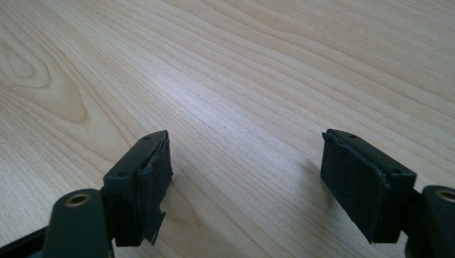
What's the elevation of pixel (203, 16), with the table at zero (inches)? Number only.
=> 0
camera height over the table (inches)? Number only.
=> 4
